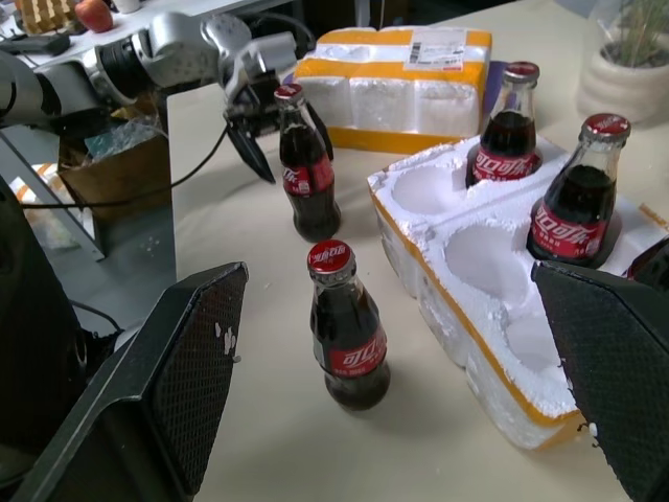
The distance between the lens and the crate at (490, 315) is 0.280m.
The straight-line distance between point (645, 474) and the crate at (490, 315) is 0.223m.
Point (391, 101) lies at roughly 0.511m from the camera.
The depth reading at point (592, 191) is 0.277m.
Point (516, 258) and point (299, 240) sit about 0.237m from each other.
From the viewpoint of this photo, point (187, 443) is 0.065m away.
